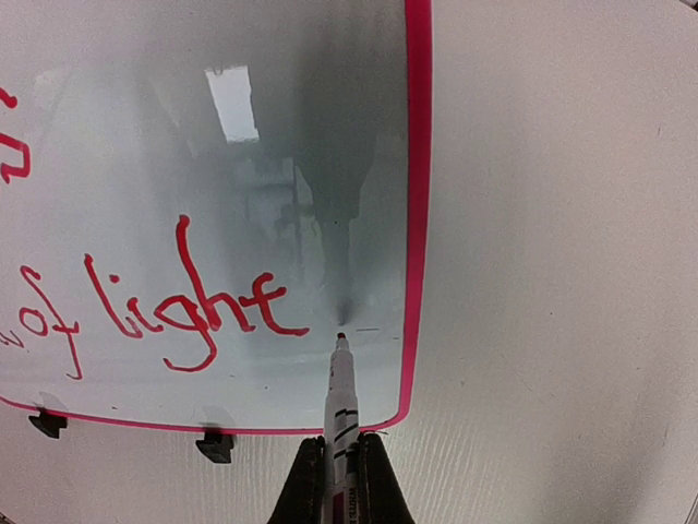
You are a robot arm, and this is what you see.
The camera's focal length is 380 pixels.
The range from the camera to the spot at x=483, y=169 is 236 millimeters.
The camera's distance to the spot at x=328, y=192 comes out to 107 millimeters.
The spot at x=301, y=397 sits 185 millimeters from the camera.
